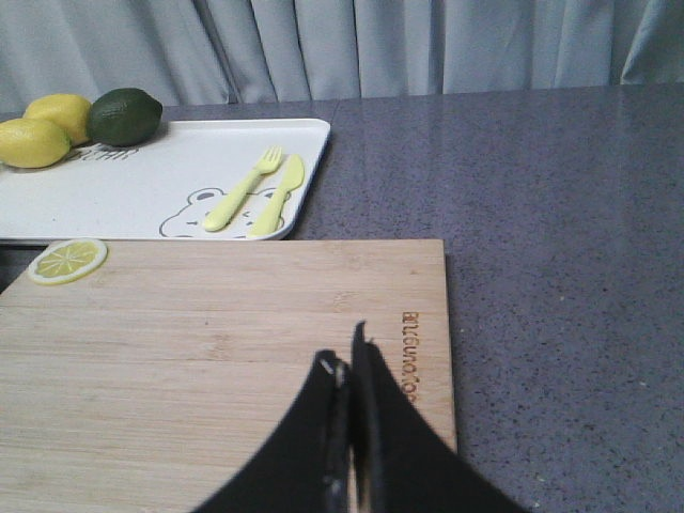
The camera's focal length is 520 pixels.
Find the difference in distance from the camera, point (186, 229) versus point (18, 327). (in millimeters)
~112 mm

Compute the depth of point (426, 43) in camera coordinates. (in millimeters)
~682 mm

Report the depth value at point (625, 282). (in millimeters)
~372 mm

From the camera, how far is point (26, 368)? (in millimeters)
~332 mm

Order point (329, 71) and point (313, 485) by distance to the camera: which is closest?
point (313, 485)

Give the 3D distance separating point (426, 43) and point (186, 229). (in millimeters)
~407 mm

